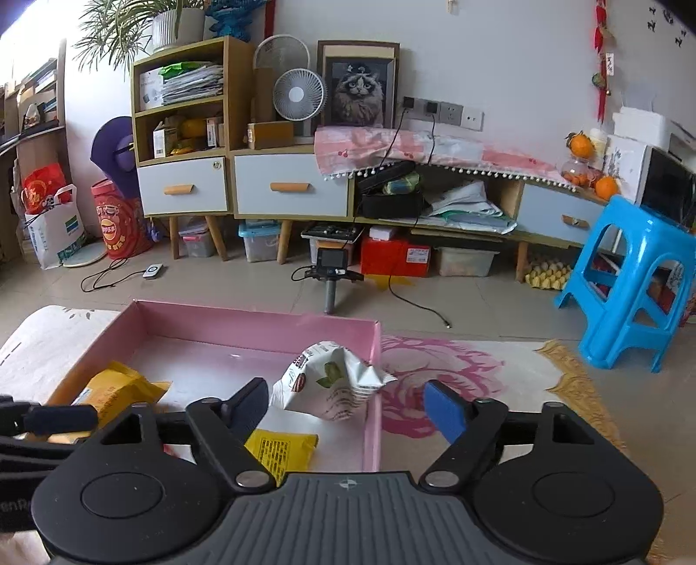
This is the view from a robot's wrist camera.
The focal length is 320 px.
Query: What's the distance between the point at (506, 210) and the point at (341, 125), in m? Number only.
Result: 0.647
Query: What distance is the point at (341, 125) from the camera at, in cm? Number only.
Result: 103.6
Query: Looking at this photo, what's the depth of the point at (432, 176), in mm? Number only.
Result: 963
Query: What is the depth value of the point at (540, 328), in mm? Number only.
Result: 882
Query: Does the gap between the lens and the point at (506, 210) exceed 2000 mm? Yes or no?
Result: no
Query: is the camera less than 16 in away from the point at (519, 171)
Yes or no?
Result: no
